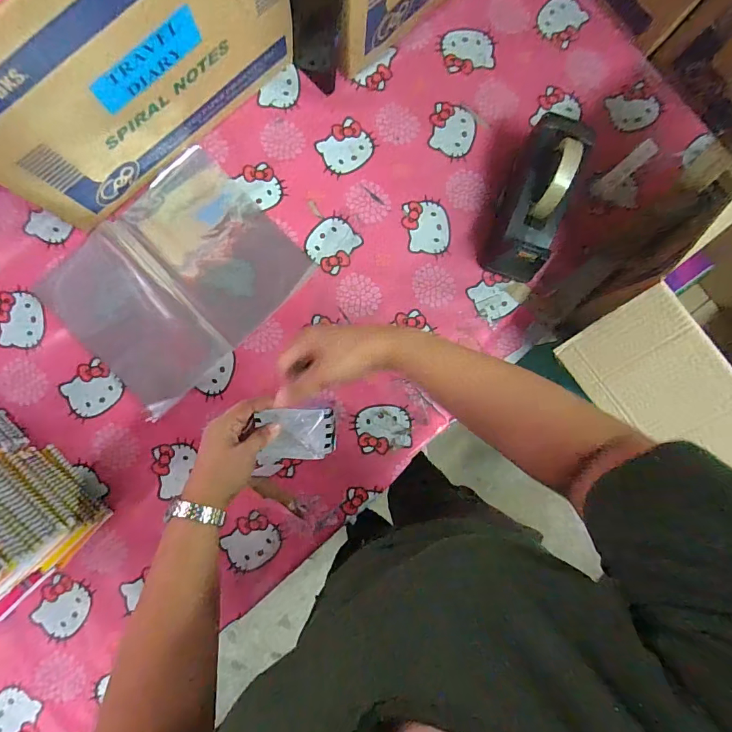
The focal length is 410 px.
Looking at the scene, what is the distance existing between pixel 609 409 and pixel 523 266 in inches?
9.27

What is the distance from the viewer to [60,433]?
0.59 m

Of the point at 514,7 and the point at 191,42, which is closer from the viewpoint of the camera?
the point at 191,42

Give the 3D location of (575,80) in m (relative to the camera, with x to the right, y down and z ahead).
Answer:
(0.328, -0.447, 0.651)

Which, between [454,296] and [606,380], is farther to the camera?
[454,296]

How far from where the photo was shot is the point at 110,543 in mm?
582

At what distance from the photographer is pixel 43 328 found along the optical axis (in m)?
0.60

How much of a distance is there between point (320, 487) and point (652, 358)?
1.526 ft

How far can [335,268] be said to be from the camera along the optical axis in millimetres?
623

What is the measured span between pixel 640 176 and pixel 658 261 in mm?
159

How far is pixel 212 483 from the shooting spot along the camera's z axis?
417 millimetres

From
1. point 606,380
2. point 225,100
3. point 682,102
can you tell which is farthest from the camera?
point 682,102

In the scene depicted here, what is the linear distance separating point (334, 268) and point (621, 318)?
1.266ft

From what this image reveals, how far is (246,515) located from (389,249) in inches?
17.50

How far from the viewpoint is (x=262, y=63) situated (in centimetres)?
58.1

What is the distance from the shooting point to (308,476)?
23.89 inches

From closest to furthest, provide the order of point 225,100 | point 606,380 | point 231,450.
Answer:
point 231,450 → point 606,380 → point 225,100

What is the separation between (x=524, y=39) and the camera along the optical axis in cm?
64.5

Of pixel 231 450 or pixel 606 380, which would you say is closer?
pixel 231 450

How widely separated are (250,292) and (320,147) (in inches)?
9.56

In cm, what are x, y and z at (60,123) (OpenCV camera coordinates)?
(-32.2, -25.5, 43.7)

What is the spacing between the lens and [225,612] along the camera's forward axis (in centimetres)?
58.9

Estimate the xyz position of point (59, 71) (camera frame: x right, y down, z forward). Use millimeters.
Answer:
(-292, -280, 395)
